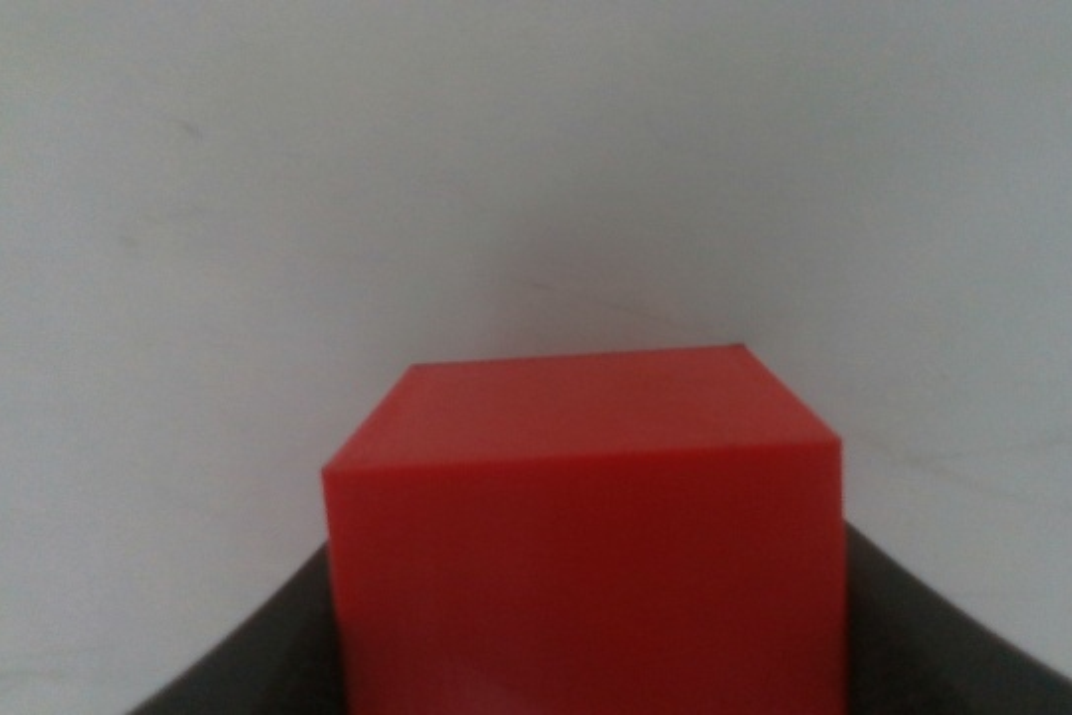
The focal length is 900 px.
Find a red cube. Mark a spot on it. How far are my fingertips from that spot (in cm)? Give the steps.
Where the fingertips would meet: pixel (607, 578), depth ≈ 11.9 cm
Red cube: pixel (584, 499), depth ≈ 9.0 cm
Ahead = object depth − fingertip depth = 9.0 − 11.9 = -2.9 cm
Right of the fingertips ≈ -0.3 cm
Down from the fingertips ≈ -1.5 cm
Total distance = √(ahead² + right² + down²) = √((-2.9)² + (-0.3)² + (-1.5)²) = 3.3 cm
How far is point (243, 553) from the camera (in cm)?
15.2
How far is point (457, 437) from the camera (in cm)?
10.0
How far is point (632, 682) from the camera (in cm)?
9.3
